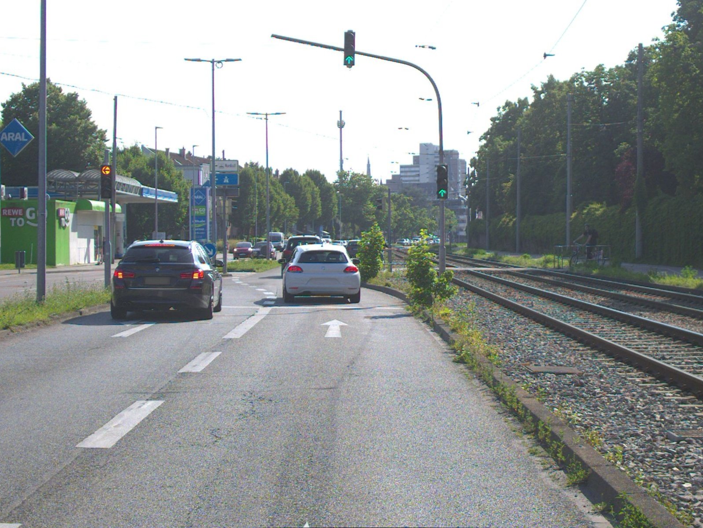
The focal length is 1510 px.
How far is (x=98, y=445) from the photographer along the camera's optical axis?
1161 centimetres

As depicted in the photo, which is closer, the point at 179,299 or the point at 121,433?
the point at 121,433

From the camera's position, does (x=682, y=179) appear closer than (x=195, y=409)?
No

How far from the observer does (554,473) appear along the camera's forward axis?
10327mm

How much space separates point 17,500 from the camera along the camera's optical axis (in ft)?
30.1

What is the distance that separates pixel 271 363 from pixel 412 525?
35.0 feet

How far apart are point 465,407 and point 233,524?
6.11 metres

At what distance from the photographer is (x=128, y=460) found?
10.8 m

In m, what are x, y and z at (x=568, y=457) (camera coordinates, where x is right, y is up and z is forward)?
(1.53, -1.35, 10.59)

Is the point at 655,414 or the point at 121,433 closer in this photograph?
the point at 121,433

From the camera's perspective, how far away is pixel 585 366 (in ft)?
61.4

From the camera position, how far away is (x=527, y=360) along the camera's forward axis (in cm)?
1906

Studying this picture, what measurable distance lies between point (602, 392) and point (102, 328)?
1303 cm

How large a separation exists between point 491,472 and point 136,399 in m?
5.46

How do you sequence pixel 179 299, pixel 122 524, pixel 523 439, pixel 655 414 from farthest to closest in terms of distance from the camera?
pixel 179 299 > pixel 655 414 > pixel 523 439 > pixel 122 524

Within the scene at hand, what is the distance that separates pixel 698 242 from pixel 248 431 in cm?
5308

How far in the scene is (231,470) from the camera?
33.8 feet

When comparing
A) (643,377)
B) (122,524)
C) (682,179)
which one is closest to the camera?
(122,524)

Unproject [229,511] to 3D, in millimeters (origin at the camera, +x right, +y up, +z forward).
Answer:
(-712, -1431, 8769)

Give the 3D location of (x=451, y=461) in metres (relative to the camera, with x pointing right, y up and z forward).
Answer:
(0.73, -1.42, 10.96)

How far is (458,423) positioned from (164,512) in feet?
15.7

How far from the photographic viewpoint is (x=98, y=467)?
413 inches

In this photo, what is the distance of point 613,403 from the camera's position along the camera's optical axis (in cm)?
1431
